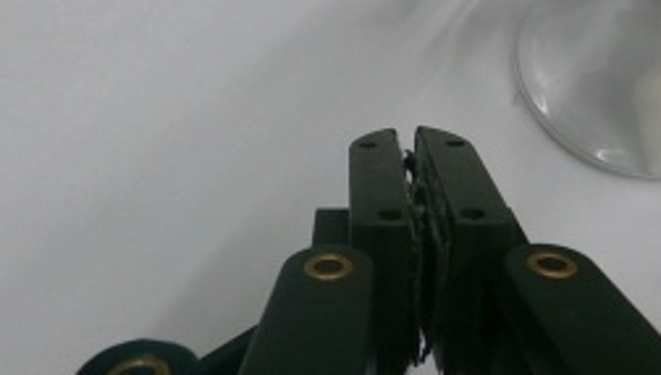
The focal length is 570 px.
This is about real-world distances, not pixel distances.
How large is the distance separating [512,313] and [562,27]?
151 millimetres

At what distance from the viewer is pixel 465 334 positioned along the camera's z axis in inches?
3.31

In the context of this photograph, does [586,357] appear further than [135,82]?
No

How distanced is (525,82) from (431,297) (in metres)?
0.118

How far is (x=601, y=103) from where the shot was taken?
7.09 inches

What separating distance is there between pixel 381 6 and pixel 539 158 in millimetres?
73

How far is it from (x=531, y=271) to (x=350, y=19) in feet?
0.448

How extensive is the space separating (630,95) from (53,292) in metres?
0.184

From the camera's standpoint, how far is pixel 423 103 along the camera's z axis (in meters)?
0.179

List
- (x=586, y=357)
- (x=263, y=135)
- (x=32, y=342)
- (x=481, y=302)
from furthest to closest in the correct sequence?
(x=263, y=135) → (x=32, y=342) → (x=481, y=302) → (x=586, y=357)

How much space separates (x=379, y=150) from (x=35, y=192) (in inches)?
4.31

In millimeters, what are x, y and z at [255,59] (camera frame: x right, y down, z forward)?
(-24, -41, 184)

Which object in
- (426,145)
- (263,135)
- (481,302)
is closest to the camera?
(481,302)

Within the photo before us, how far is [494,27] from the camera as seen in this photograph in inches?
7.48

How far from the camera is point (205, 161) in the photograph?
0.559ft

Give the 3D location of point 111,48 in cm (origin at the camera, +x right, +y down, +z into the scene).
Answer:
(-6.9, -4.4, 18.4)

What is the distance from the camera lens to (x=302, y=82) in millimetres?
181

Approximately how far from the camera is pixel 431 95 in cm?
18.0

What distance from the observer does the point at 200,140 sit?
0.173m

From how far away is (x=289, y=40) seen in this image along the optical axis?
0.187 metres

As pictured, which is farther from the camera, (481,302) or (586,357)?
(481,302)

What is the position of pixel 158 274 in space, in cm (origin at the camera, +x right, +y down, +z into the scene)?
(-4.6, 2.4, 15.8)

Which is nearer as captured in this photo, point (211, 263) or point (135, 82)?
point (211, 263)
